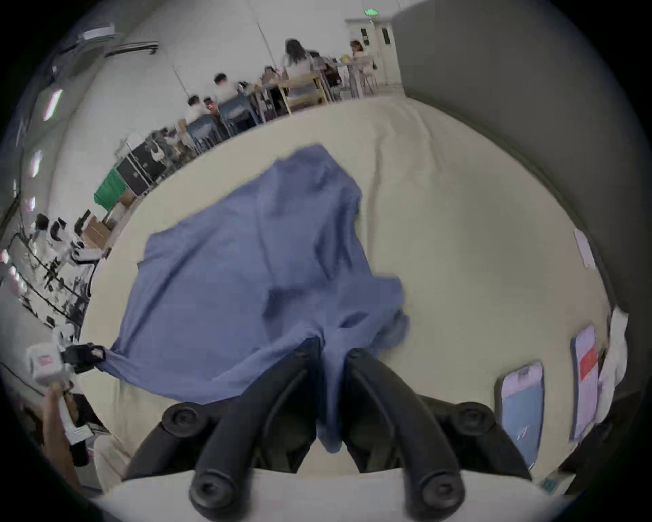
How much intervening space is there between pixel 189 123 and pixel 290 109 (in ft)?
5.597

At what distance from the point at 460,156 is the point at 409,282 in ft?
1.175

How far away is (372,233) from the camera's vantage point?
0.277 meters

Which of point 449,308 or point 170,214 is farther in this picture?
point 170,214

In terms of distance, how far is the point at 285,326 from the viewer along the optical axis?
0.188 m

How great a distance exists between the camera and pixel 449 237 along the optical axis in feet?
0.778

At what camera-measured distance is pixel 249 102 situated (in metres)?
2.195

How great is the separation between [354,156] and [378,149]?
2.57 inches

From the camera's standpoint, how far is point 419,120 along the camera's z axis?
1.629 ft

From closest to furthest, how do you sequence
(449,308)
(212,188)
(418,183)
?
(449,308) < (418,183) < (212,188)

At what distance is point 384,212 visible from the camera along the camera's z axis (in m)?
0.294

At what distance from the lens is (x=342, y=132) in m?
0.543

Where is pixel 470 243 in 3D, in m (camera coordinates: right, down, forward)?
(0.204, -0.026, 0.223)

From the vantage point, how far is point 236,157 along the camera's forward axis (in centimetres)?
71.9

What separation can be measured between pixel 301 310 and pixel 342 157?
15.53 inches

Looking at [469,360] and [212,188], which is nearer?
[469,360]

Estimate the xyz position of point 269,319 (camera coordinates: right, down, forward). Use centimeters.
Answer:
(-5.9, 6.2, 19.4)

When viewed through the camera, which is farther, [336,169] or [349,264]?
[336,169]

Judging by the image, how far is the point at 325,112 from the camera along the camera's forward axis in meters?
0.807

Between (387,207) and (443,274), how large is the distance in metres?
0.142

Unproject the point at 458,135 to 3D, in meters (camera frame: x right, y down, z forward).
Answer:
(0.385, -0.364, 0.395)

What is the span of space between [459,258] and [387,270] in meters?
0.102

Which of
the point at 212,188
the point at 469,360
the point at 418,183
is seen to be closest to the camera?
the point at 469,360
